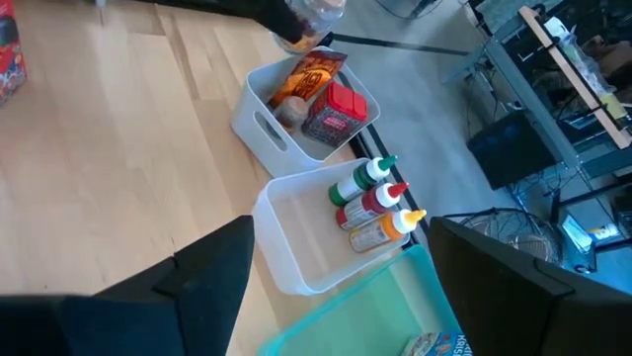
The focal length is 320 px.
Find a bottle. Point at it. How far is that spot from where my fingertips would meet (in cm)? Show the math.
Where the fingertips would meet: pixel (345, 230), depth ≈ 10.9 cm
Bottle: pixel (369, 206), depth ≈ 40.5 cm
Forward = object depth - fingertip depth = 40.5 - 10.9 = 29.6 cm
Right of the fingertips ≈ 5.9 cm
Down from the fingertips ≈ 2.0 cm
Total distance = sqrt(forward^2 + right^2 + down^2) = sqrt(29.6^2 + 5.9^2 + 2.0^2) = 30.2 cm
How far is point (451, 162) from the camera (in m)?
2.42
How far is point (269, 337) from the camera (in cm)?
33.5
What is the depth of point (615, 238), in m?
2.78
